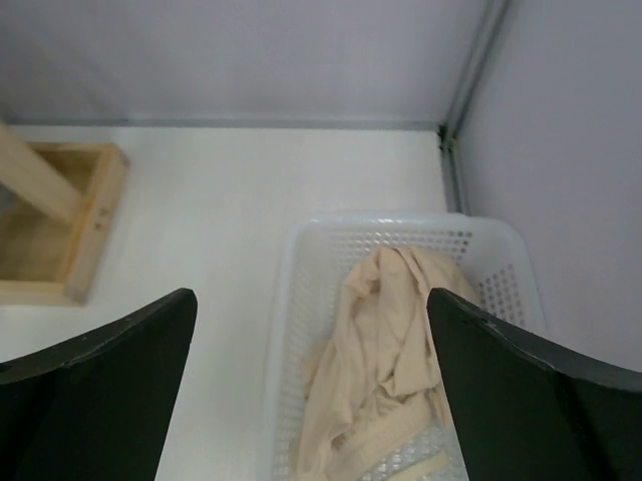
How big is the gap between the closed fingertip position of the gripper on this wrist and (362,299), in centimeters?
33.3

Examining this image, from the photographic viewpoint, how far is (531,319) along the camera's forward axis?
0.391 meters

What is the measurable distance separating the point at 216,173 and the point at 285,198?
0.395ft

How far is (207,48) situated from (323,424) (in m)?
0.517

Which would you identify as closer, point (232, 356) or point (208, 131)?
point (232, 356)

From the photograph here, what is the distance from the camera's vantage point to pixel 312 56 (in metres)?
0.568

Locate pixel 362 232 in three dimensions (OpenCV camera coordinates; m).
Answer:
(0.048, -0.013, 0.458)

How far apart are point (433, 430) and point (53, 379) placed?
442 millimetres

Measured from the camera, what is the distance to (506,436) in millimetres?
89

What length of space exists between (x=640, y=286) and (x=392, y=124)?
1.525ft

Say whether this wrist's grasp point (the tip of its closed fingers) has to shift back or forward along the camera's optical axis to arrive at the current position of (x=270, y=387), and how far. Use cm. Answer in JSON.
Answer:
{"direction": "forward", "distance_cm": 21.5}

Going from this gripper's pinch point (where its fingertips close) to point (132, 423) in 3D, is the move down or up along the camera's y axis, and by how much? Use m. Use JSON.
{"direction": "down", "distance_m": 0.025}

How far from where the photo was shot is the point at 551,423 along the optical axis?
72 millimetres

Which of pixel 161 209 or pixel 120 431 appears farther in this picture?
pixel 161 209

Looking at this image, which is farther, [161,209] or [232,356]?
[161,209]

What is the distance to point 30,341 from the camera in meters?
0.494

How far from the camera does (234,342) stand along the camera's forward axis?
488 mm

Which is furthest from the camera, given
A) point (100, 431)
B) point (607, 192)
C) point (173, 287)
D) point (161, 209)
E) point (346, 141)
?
point (346, 141)

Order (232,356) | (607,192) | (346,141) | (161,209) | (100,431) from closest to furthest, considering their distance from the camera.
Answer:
(100,431) → (607,192) → (232,356) → (161,209) → (346,141)

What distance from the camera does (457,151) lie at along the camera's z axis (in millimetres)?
650

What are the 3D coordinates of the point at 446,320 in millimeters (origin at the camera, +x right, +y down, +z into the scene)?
(42, 25, 130)

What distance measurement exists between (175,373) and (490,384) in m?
0.094

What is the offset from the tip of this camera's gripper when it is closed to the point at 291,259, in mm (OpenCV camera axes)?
(-28, -4, 275)

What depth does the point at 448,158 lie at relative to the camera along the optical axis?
0.638 metres

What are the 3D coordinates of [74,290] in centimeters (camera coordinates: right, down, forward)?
(-30.9, 5.8, 48.9)

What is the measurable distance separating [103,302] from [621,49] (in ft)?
1.988

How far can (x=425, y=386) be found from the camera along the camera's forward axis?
39.3 centimetres
